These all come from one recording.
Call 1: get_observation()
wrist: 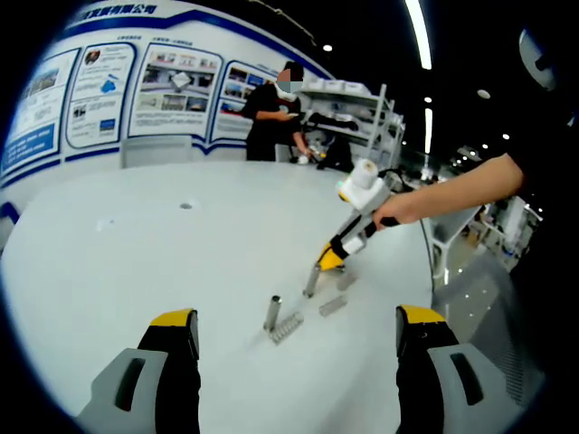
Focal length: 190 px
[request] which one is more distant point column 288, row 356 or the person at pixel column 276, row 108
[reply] The person at pixel column 276, row 108.
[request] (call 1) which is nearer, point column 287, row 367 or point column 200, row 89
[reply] Point column 287, row 367.
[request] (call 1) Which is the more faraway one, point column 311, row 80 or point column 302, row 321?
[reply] Point column 311, row 80.
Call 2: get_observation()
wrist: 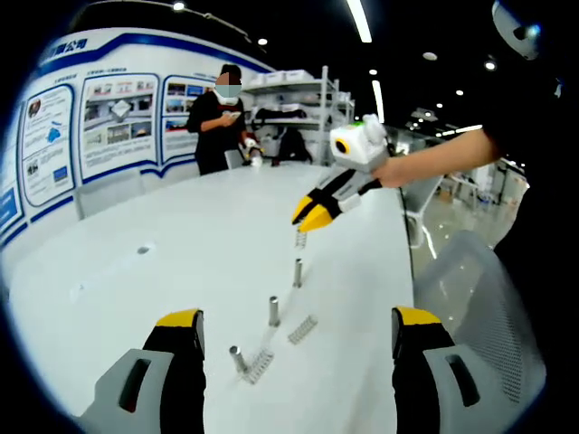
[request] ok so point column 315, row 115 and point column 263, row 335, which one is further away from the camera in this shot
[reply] Point column 315, row 115.
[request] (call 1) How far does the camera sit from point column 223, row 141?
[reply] ~2.14 m.
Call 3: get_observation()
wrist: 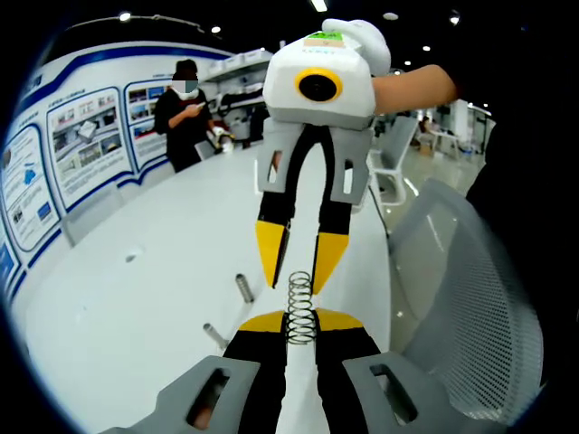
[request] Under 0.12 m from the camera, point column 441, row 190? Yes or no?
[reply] No.
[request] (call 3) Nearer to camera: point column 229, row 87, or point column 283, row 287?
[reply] Point column 283, row 287.
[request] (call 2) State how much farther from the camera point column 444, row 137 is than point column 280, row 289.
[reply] ~3.51 m.
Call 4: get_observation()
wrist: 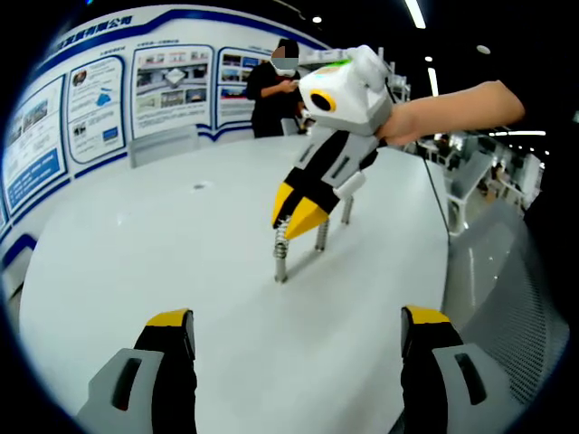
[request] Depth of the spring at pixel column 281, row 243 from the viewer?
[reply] ~0.21 m.
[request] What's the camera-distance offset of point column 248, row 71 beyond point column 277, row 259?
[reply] ~1.65 m.
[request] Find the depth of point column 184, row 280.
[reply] ~0.22 m.
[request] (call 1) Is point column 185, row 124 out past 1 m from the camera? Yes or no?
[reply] Yes.
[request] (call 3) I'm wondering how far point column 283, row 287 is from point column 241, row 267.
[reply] ~0.10 m.
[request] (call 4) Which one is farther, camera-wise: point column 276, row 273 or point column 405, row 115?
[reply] Point column 276, row 273.
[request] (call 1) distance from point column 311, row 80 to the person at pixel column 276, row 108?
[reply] ~2.00 m.
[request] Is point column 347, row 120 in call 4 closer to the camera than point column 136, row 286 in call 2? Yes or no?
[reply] Yes.
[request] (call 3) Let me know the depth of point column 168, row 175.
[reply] ~2.05 m.
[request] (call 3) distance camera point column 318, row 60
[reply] ~0.07 m.
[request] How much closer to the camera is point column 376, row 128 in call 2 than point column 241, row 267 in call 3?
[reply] 0.12 m.
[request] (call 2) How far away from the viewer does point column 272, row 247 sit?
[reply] ~0.45 m.
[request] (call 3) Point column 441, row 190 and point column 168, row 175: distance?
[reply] ~2.66 m.
